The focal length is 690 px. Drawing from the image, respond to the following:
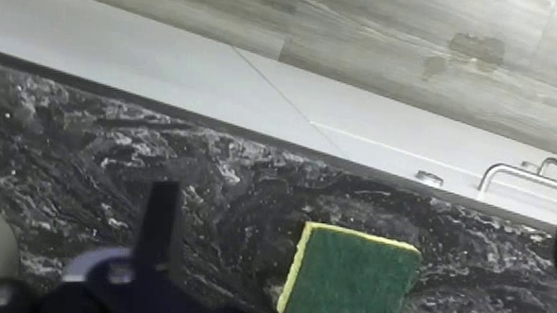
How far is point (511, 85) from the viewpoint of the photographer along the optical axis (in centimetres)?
145.8

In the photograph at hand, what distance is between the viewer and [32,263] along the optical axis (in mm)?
448

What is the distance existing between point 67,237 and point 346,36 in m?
0.993

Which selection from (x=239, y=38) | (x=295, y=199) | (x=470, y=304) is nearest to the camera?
(x=295, y=199)

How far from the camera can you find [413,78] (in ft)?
4.634

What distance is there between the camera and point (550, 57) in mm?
1456

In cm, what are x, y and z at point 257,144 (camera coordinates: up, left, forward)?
(0.8, 1.4, 45.4)

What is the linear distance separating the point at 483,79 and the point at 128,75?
1.095 meters

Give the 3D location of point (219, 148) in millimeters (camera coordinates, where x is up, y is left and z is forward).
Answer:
(5, 38, 448)

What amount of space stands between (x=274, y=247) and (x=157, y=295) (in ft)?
1.207

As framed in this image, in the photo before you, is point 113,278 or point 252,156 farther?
point 252,156

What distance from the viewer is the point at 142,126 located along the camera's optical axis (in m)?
0.434

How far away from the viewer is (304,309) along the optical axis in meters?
0.477

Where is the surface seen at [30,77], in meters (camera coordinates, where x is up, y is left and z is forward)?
(0.048, 0.151, 0.414)

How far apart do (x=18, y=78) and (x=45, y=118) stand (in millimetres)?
29

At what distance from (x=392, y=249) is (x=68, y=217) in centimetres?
21.5

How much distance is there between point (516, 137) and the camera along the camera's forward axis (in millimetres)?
1499

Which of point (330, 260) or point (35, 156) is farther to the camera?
point (330, 260)

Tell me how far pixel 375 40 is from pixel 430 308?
0.927 meters

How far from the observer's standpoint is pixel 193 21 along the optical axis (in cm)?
129.6

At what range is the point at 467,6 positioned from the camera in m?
1.387

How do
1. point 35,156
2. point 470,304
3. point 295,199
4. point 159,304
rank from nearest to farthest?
point 159,304 → point 35,156 → point 295,199 → point 470,304
